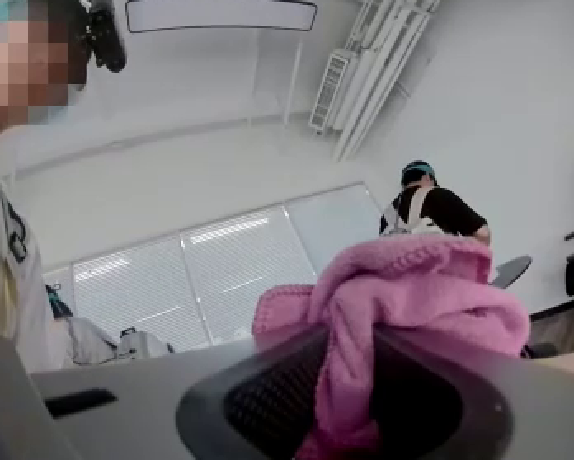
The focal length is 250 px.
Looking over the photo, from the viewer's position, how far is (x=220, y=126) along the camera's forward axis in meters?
2.837

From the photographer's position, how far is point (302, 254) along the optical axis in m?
2.459

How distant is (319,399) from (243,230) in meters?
2.432

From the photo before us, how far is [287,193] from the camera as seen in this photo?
8.804 feet

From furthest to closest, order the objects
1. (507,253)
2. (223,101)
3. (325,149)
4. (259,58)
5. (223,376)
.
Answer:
1. (325,149)
2. (223,101)
3. (259,58)
4. (507,253)
5. (223,376)

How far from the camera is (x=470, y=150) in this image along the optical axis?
168.4 centimetres

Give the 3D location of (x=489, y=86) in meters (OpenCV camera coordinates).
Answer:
(1.545, -1.131, 1.335)

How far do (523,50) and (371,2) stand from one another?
133.8 cm

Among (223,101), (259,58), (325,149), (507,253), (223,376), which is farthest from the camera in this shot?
(325,149)

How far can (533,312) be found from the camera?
143.3cm

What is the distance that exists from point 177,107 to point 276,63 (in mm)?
1090

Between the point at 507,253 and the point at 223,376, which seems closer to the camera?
the point at 223,376

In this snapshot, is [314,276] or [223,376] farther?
[314,276]

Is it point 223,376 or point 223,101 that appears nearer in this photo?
point 223,376

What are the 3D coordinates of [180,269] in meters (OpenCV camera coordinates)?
(-0.967, 0.363, 2.276)

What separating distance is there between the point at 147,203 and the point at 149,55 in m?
1.352

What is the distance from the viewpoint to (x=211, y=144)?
9.096 feet

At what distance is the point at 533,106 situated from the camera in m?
1.067

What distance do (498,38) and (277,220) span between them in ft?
8.460

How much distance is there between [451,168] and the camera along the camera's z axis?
1.925m

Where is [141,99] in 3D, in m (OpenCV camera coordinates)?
(-1.437, -1.167, 2.109)

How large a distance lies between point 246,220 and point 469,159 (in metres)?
2.190

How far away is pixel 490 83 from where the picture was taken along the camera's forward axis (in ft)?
4.309
